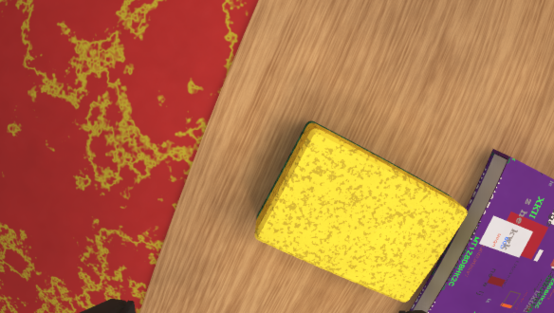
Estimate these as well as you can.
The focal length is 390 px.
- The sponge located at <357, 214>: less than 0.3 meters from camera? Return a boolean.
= True
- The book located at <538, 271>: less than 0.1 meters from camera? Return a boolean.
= False
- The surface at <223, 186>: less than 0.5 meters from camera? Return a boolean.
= True
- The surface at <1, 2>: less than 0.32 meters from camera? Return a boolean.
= True
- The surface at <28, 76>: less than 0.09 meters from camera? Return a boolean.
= False
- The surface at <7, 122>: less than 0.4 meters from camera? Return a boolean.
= True
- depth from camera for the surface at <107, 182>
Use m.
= 0.222
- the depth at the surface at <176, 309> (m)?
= 0.242
